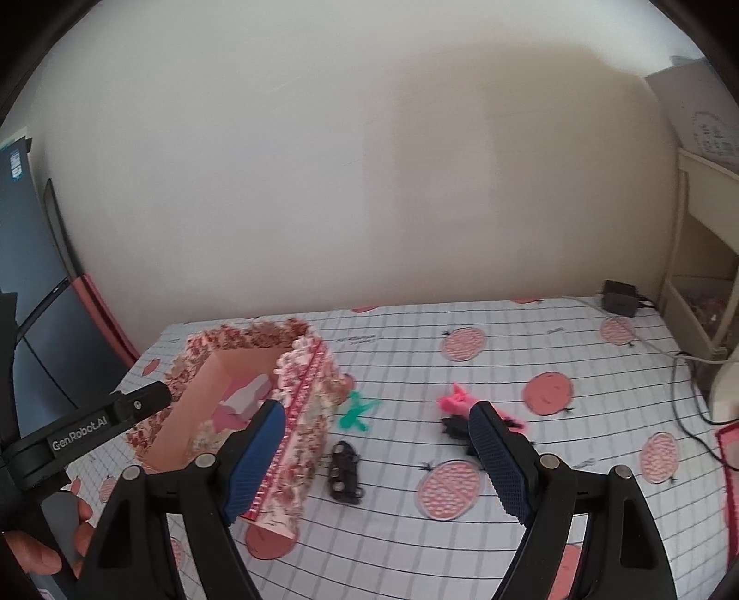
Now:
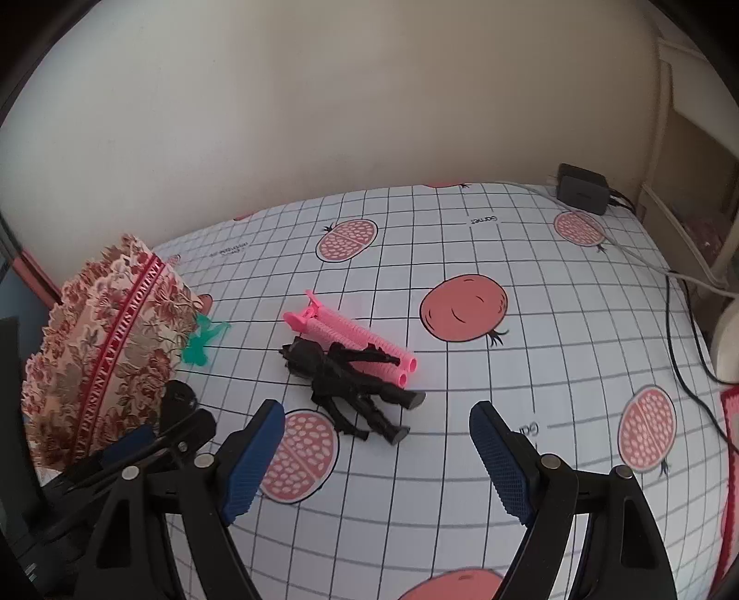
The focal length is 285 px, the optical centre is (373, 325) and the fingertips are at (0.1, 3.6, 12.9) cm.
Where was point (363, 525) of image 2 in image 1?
[500, 526]
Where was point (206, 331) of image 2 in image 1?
[360, 405]
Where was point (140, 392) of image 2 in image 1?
[308, 448]
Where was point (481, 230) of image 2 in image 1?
[553, 338]
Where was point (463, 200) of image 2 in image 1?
[539, 314]
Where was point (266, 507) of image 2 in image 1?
[430, 525]
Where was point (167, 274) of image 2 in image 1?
[329, 357]
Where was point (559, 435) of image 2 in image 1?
[604, 464]
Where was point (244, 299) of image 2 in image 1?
[388, 383]
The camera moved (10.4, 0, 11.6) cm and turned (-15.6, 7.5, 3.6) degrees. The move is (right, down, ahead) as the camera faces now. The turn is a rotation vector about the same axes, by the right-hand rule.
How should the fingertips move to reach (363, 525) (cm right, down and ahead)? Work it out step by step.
Match in image 1: (500, 526)
Lens distortion: too large to triangulate
Depth ~ 13.9 cm
Right of the camera ~ -0.6 cm
Down from the camera ~ 11.9 cm
From the fingertips = (right, down, depth) - fingertips = (-0.6, 11.9, 13.9) - (0.1, 3.6, 12.9) = (-0.7, 8.3, 1.0) cm
Between the fingers? no
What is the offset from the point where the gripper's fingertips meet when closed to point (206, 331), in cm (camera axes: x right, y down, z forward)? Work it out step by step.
Match in image 1: (360, 405)
Lens distortion: too large to triangulate
Depth ~ 24.5 cm
Right of the camera ~ -16.4 cm
Down from the camera ~ 0.6 cm
From the fingertips = (right, down, depth) - fingertips = (-16.4, 0.6, 24.5) - (0.1, 3.6, 12.9) = (-16.5, -3.0, 11.6) cm
Between the fingers? no
